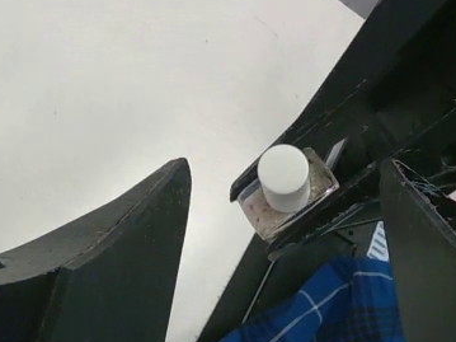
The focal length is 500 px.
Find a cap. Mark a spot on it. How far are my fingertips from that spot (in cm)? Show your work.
Where the fingertips would meet: pixel (284, 168), depth ≈ 14.9 cm
Cap: pixel (285, 174), depth ≈ 17.4 cm
Ahead = object depth - fingertip depth = 17.4 - 14.9 = 2.5 cm
Right of the fingertips ≈ 0.0 cm
Down from the fingertips ≈ 0.5 cm
Total distance = √(ahead² + right² + down²) = √(2.5² + 0.0² + 0.5²) = 2.5 cm
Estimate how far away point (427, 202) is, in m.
0.105
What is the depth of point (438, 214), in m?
0.098
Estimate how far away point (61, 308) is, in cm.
6.6
